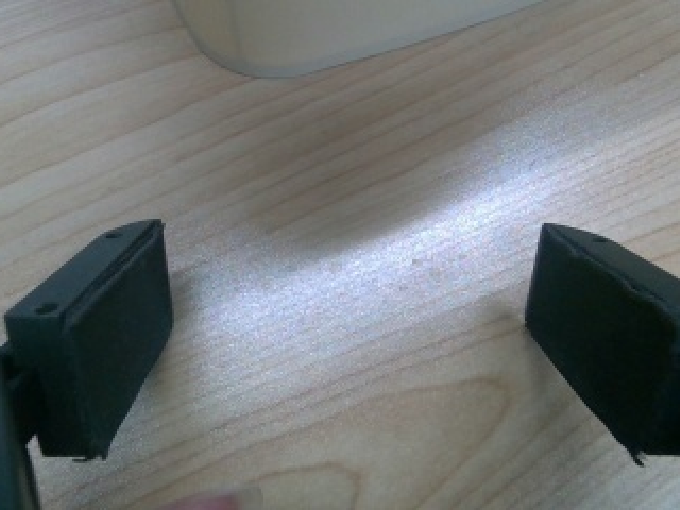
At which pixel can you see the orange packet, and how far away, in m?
orange packet not visible
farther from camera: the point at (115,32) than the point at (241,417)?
yes
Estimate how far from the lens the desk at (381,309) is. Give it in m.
0.112m
